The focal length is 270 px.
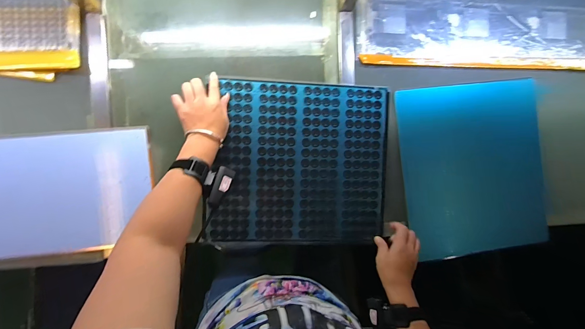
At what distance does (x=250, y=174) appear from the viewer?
58.5 centimetres

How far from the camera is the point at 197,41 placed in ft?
1.847

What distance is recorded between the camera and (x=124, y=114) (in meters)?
0.557

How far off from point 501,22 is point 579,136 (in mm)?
876

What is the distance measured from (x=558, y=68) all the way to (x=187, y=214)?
912mm

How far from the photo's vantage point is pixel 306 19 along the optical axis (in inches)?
23.32

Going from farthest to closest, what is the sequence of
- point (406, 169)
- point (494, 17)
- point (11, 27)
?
1. point (406, 169)
2. point (494, 17)
3. point (11, 27)

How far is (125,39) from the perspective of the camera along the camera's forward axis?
0.554m

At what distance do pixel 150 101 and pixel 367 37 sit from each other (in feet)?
1.593

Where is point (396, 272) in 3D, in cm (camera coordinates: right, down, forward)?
(20.3, 21.1, 53.5)

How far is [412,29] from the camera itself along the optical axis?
0.618 metres

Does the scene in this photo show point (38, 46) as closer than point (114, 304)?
No

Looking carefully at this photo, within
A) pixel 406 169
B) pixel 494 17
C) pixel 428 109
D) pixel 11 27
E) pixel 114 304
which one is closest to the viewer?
pixel 114 304

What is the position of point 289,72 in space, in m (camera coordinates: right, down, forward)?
(-0.007, -0.203, 0.606)

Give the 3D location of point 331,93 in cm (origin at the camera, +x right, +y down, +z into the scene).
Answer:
(8.5, -15.5, 59.9)

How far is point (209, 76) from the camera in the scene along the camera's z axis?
1.845ft

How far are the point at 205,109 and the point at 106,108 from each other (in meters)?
0.213

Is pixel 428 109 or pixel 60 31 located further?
pixel 428 109

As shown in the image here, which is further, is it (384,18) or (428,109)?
(428,109)

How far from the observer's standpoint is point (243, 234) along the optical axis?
0.591m

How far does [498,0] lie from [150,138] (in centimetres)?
82.7

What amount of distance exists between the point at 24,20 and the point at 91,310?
1.885 feet

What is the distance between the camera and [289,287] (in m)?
0.506
